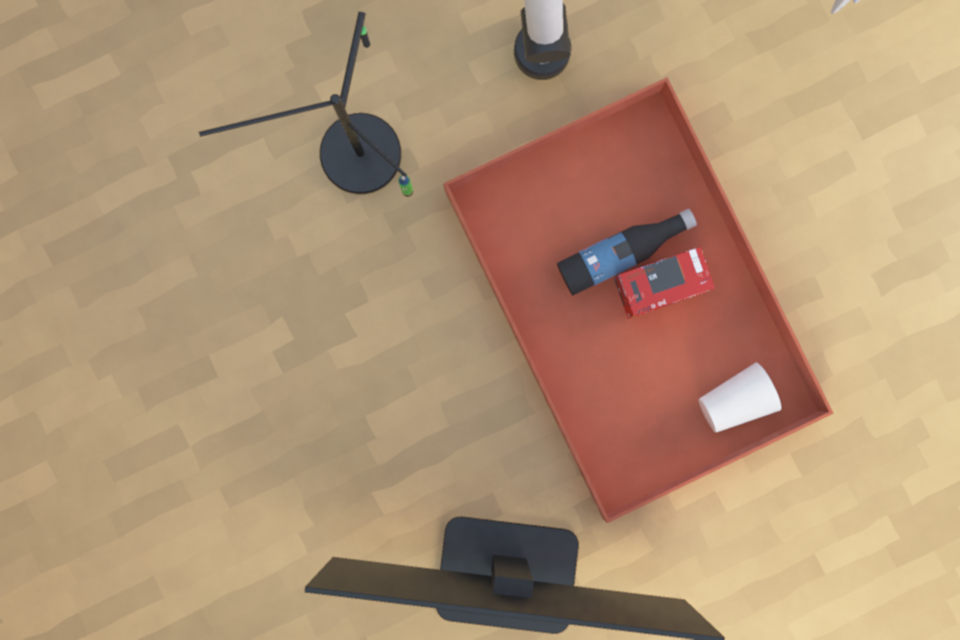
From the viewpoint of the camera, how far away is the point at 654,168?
2.22 m

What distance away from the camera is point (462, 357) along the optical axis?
2.20m

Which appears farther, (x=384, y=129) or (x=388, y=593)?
(x=384, y=129)

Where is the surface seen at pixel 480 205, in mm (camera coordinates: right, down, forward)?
(1, -189, 2216)

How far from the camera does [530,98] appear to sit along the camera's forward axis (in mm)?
2231

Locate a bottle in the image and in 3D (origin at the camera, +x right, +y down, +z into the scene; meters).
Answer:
(620, 252), at (0.225, -0.108, 2.148)

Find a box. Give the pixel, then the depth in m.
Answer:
[664,282], 2.128 m

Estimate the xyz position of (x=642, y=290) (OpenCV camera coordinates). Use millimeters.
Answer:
(258, -47, 2127)

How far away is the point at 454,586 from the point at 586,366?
45.7 centimetres

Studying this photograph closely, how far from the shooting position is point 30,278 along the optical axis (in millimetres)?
2210

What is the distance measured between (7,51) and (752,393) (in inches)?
53.05

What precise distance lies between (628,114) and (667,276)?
0.964 ft

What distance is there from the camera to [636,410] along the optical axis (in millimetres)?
2196

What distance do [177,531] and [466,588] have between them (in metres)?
0.54

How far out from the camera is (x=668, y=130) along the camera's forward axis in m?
2.23

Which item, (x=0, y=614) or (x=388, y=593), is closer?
(x=388, y=593)

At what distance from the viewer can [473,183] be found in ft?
7.28

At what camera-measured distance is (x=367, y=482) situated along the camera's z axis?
2.19 metres
